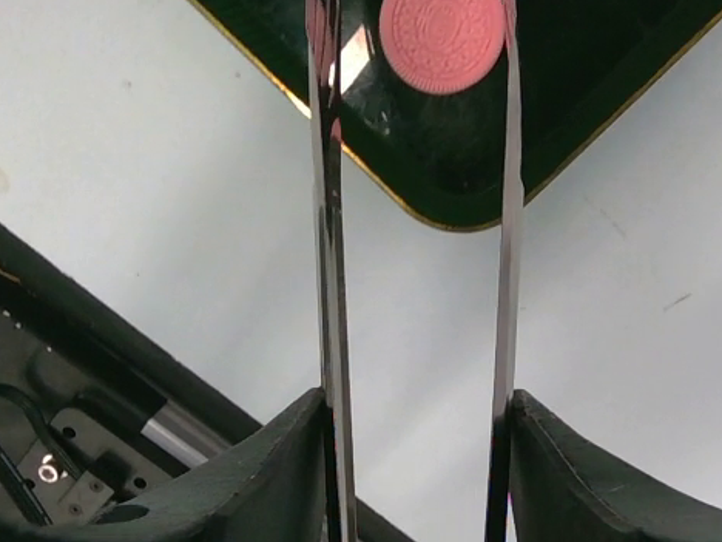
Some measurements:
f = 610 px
[request] What's the remaining forward stroke to the black tray near [605, 20]?
[reply] approximately 140 mm
[request] Estimate how much forward motion is left before the fingertips draw even with the pink cookie.
[reply] approximately 138 mm
[request] What is the lateral distance, with direction, from the gripper tips to the pink cookie?
[reply] 8 mm to the right
[request] The black tray near [605, 20] sideways from the fingers: how far?
[reply] 67 mm to the right
